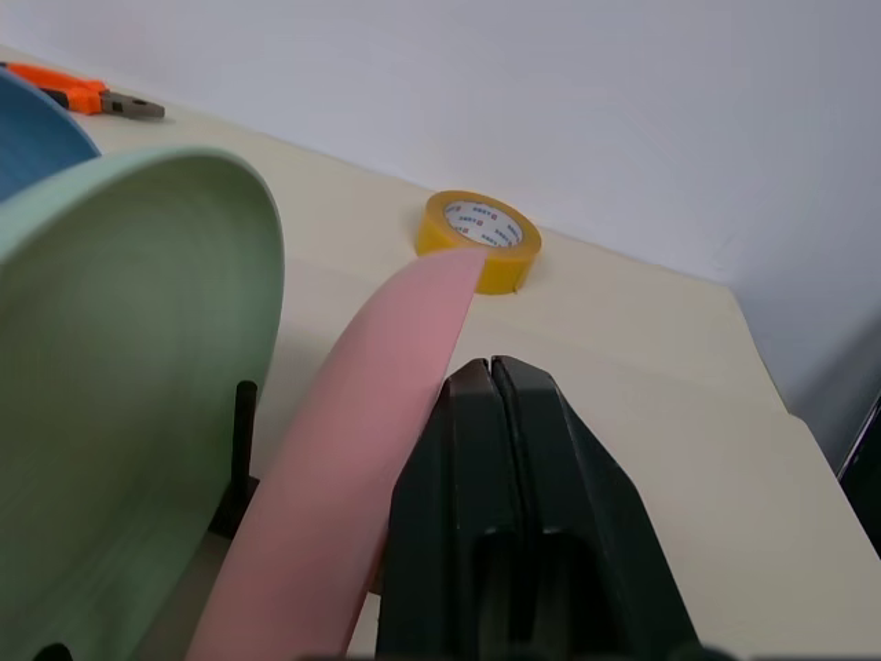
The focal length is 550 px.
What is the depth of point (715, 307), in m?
0.587
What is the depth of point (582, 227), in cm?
58.0
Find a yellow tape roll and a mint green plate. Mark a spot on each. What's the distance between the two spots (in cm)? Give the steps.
Yellow tape roll: pixel (460, 219), depth ≈ 48.9 cm
Mint green plate: pixel (142, 260), depth ≈ 14.7 cm
Offset in the image plane ≈ 13.2 cm
Depth offset = 48.9 - 14.7 = 34.2 cm
Straight-line distance = sqrt(offset in the image plane^2 + depth offset^2) = sqrt(13.2^2 + 34.2^2) = 36.7 cm
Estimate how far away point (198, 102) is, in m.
0.542
